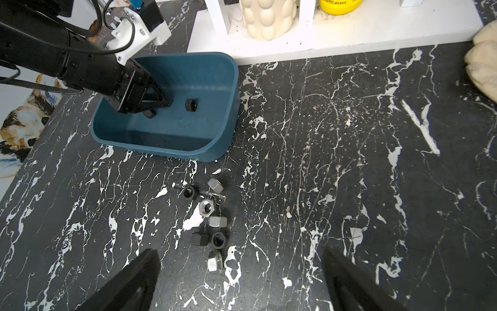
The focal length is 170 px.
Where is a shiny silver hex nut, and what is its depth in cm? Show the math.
Location: (214, 261)
Opposite edges: (214, 250), (214, 271)
Span in pixels = 271 - 250 = 21 px
Real span ≈ 2.6 cm
Depth = focal length · real span / span in pixels = 170 · 2.6 / 21 = 21.0 cm
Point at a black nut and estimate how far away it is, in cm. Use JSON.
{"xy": [190, 104], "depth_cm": 31.6}
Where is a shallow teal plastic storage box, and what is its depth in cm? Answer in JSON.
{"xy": [182, 134], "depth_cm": 31.9}
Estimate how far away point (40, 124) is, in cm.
47.8
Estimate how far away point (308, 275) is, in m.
0.21
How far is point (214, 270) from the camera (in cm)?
22.8
